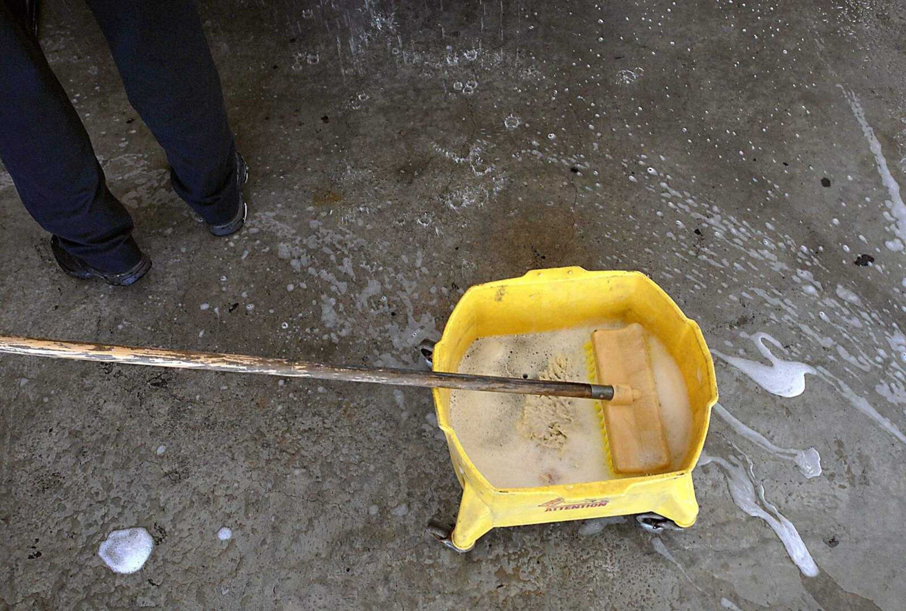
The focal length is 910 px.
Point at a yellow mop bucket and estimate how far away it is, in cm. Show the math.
Position in the image: (563, 313)
Opposite edges: (552, 520), (593, 272)
Span in the image = sqrt((593 - 552)^2 + (520 - 272)^2) = 251 px
Real span ≈ 40.6 cm
Depth = focal length * real span / span in the image = 910 * 40.6 / 251 = 147.2 cm
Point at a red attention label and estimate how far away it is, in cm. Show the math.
Position in the image: (572, 505)
Opposite edges: (538, 506), (606, 502)
Span in the image = sqrt((606 - 538)^2 + (506 - 502)^2) = 68 px
Real span ≈ 10.2 cm
Depth = focal length * real span / span in the image = 910 * 10.2 / 68 = 136.5 cm
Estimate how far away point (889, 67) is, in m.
2.146
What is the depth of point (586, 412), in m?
1.552
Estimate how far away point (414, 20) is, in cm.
221.5
